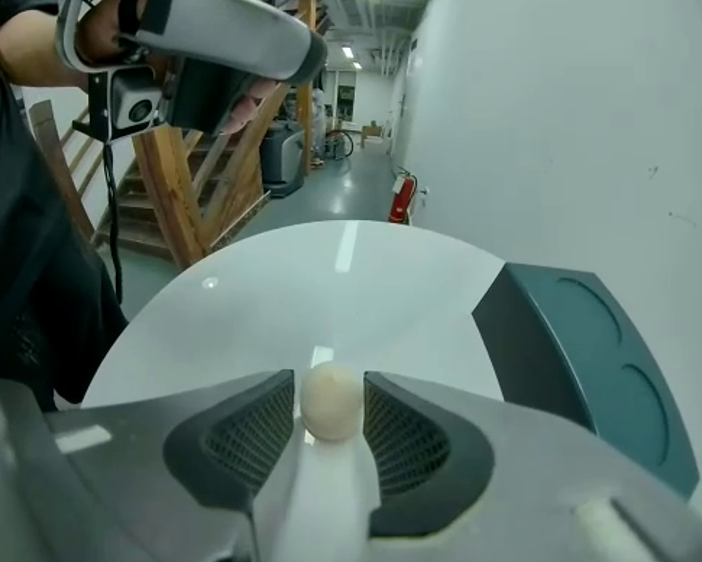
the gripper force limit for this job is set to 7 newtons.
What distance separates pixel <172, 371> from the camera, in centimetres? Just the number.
13.8
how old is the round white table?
can't tell from the photo
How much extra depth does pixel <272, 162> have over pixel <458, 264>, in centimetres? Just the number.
172.2
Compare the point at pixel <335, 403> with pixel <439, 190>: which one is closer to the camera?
point at pixel <335, 403>
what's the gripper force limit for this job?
the gripper force limit is 7 newtons.
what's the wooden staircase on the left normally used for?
going up and down between floors
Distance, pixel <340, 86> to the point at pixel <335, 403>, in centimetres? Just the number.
539.9
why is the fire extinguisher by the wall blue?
it's not blue, the fire extinguisher is red.
